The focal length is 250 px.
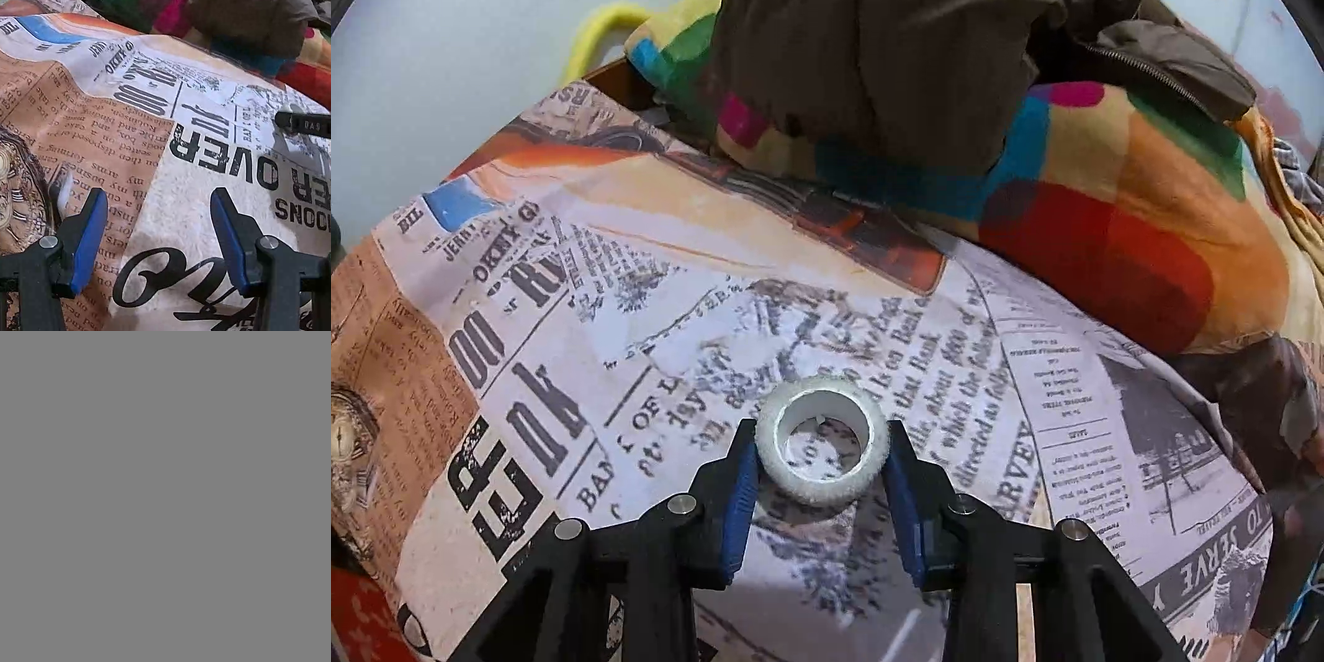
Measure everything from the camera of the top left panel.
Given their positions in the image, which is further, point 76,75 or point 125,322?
point 76,75

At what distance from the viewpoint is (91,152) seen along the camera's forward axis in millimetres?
209

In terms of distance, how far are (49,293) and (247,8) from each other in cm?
40.7

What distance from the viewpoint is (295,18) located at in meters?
0.291

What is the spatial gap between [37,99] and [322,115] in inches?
10.52

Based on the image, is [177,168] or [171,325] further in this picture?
[177,168]

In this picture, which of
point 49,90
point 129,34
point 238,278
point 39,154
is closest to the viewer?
point 238,278

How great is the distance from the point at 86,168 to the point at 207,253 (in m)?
0.117

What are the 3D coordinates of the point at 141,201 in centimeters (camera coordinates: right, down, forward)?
(-1.9, 2.8, 19.5)

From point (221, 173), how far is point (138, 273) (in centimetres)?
11.8

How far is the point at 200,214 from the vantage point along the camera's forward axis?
0.201 meters

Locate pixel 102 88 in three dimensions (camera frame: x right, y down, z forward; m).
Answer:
(-0.070, -0.084, 0.259)

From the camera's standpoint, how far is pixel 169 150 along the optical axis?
231 mm

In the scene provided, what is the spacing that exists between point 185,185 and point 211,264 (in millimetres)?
70

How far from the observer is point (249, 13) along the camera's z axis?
0.318m

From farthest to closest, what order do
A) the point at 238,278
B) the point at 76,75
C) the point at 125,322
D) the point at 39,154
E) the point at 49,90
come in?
the point at 76,75 > the point at 49,90 > the point at 39,154 > the point at 125,322 > the point at 238,278

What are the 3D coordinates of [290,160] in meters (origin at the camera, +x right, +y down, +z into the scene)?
(0.144, -0.002, 0.264)

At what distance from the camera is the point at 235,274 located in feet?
0.224

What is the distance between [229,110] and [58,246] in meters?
0.259

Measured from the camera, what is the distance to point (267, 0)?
292 mm

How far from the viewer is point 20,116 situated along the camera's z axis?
7.62 inches

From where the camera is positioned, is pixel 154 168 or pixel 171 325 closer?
pixel 171 325

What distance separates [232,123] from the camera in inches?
10.88
